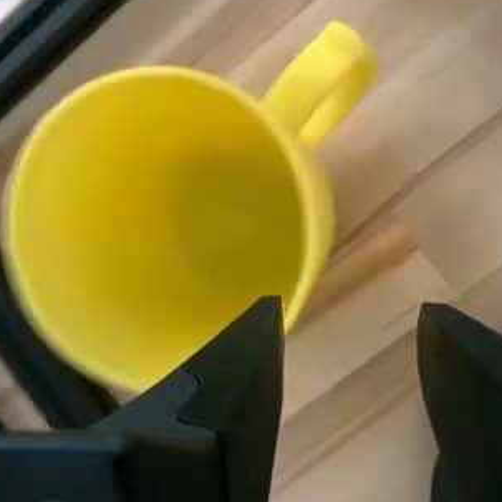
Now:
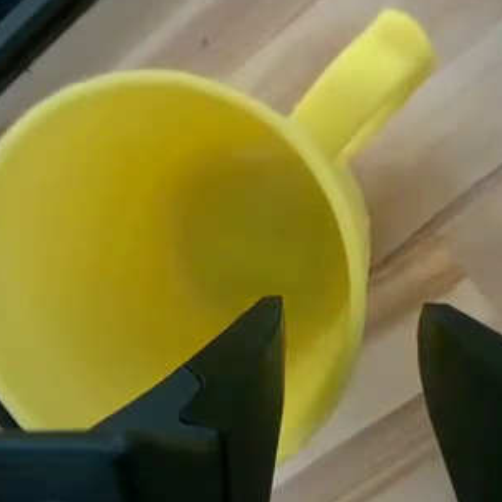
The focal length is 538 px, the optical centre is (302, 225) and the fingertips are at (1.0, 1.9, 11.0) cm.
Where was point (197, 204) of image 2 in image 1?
[193, 186]
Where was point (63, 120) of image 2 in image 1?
[87, 109]
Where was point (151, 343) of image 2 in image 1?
[150, 313]
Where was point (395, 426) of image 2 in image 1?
[360, 381]
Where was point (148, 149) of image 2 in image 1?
[155, 133]
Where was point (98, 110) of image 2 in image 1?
[116, 100]
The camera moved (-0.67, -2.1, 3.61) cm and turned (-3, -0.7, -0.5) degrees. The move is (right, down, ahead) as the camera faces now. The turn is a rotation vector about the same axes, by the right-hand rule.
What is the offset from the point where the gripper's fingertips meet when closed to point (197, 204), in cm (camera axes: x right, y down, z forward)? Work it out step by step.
In image 1: (193, 186)
Lens distortion: small
Corrected for the turn = (193, 186) rotated by (3, 0.7, 0.5) degrees = (200, 157)
Shift in y = 157 − 204 = -47 px
Pixels from centre = 157 − 225 = -68 px
Depth = (focal length × move down − pixels from centre × move ahead) ÷ shift = (538 × (-2.1) − (-68) × 3.61) ÷ (-47) = (-1129.8 − (-245.48)) ÷ (-47) = -884.32 ÷ (-47) = 18.8 cm
Right of the camera = (x − centre x) × depth ÷ focal length = (197 − 302) × 18.8 ÷ 538 = -3.7 cm
Down from the camera = (y − centre y) × depth ÷ focal length = (204 − 225) × 18.8 ÷ 538 = -0.7 cm
Offset = (right, down, depth) − fingertips = (-3.7, -0.7, 18.8) − (1.0, 1.9, 11.0) = (-4.7, -2.6, 7.8) cm
Between the fingers? no
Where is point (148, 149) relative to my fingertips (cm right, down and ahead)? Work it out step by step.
In image 1: (155, 133)
Lens distortion: small
Corrected for the turn = (155, 133) rotated by (3, 0.7, 0.5) degrees = (161, 103)
Shift in y = 103 − 149 = -46 px
Pixels from centre = 103 − 225 = -122 px
Depth = (focal length × move down − pixels from centre × move ahead) ÷ shift = (538 × (-2.1) − (-122) × 3.61) ÷ (-46) = (-1129.8 − (-440.42)) ÷ (-46) = -689.38 ÷ (-46) = 15.0 cm
Right of the camera = (x − centre x) × depth ÷ focal length = (148 − 302) × 15.0 ÷ 538 = -4.3 cm
Down from the camera = (y − centre y) × depth ÷ focal length = (149 − 225) × 15.0 ÷ 538 = -2.1 cm
Offset = (right, down, depth) − fingertips = (-4.3, -2.1, 15.0) − (1.0, 1.9, 11.0) = (-5.3, -4.0, 4.0) cm
Between the fingers? no
